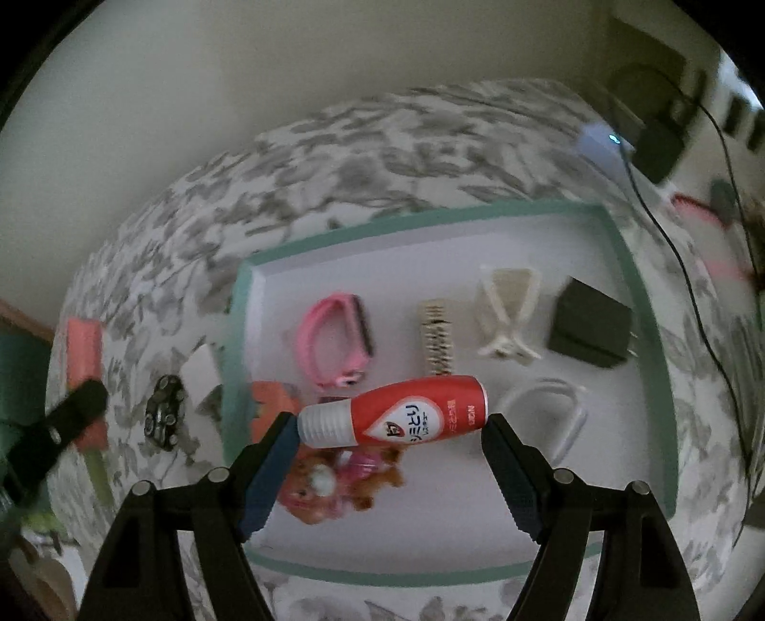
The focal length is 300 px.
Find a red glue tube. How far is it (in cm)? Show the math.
Location: (410, 412)
Endpoints: (386, 385), (399, 445)
Size in pixels = sqrt((399 - 386)^2 + (445 - 385)^2) = 61 px
Real size ≈ 2.3 cm
Depth = focal length * real size / size in pixels = 300 * 2.3 / 61 = 11.3 cm
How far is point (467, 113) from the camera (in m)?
0.265
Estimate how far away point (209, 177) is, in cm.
34.1
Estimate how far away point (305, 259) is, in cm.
22.5
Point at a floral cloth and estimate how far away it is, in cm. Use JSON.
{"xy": [383, 156], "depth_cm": 25.1}
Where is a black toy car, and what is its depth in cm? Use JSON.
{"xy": [163, 406], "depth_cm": 20.5}
